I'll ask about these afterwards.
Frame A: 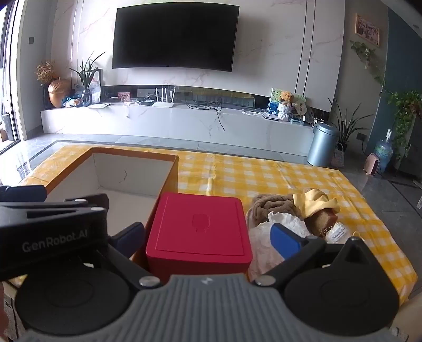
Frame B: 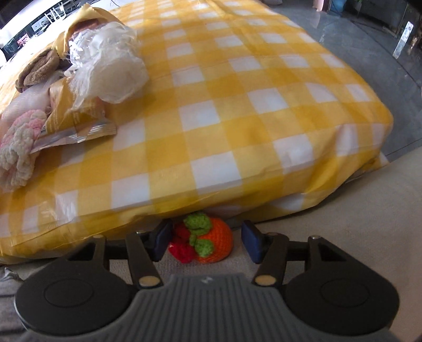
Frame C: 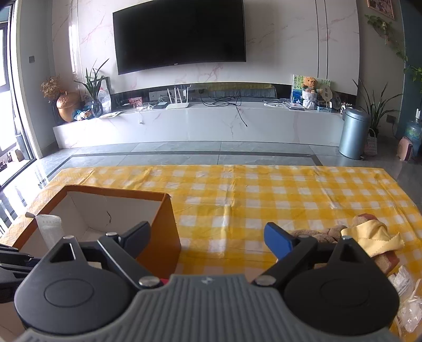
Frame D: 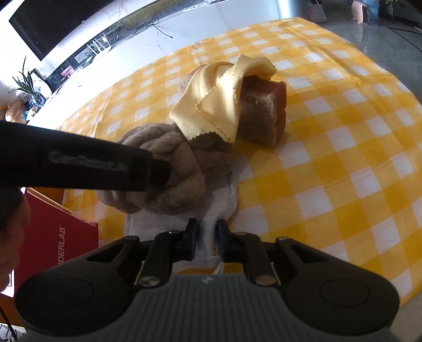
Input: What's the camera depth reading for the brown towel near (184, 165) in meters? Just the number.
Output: 0.151
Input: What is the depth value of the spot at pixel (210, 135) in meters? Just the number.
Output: 0.159
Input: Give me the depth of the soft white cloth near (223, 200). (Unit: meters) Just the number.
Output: 0.178
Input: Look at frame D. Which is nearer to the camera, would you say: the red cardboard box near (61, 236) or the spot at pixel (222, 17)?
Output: red cardboard box near (61, 236)
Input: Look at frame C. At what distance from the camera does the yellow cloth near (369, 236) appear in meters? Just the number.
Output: 0.207
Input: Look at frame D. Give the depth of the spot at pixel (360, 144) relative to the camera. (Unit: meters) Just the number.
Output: 0.163
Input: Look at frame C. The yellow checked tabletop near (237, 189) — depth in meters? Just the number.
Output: 0.436
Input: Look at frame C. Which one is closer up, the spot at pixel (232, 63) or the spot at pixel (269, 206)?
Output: spot at pixel (269, 206)
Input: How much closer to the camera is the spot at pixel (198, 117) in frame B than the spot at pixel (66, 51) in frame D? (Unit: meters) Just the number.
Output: 1.045
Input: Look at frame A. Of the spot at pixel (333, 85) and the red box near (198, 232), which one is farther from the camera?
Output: spot at pixel (333, 85)
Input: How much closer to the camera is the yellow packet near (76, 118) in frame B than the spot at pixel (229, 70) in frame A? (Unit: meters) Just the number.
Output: 1.467
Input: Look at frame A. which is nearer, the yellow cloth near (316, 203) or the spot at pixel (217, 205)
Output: spot at pixel (217, 205)
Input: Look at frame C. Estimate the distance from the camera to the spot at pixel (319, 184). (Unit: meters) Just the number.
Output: 0.434
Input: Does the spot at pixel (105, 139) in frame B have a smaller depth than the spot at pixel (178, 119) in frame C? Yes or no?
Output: Yes.
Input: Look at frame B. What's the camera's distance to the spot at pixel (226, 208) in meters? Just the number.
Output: 0.151
